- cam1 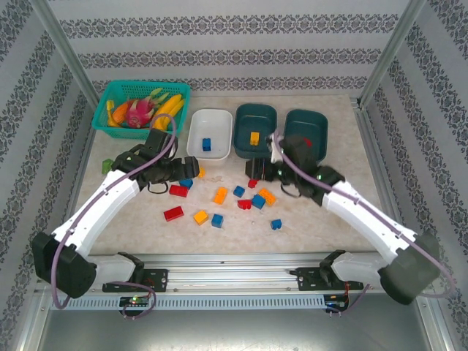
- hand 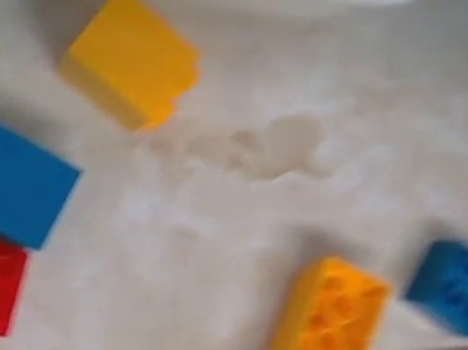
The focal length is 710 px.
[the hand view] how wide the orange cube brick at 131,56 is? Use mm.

41 millimeters

